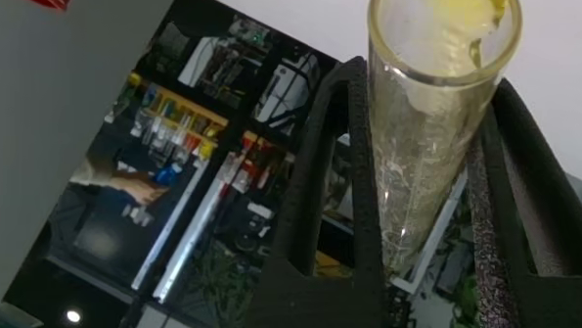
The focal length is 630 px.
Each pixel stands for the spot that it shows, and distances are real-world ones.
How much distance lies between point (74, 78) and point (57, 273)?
152.67 inches

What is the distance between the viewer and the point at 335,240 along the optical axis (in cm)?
286.4

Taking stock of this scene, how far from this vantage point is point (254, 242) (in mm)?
2758

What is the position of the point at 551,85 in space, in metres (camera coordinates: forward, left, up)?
(0.319, -0.138, 0.041)

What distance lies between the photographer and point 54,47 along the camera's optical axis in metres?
0.745

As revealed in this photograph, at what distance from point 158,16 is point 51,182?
0.284m

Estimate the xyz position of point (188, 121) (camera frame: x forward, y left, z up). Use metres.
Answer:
(2.388, 0.371, 0.160)

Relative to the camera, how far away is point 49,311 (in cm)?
438.0

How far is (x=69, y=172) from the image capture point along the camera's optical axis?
0.940 m

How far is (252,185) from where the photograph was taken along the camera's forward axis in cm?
230.9

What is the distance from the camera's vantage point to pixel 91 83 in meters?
0.871

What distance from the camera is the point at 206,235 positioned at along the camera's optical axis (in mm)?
2808

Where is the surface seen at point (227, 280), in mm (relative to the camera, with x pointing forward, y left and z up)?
(3765, 348, -658)

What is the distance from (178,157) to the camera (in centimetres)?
256.0

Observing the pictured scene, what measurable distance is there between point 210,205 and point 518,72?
8.126 ft
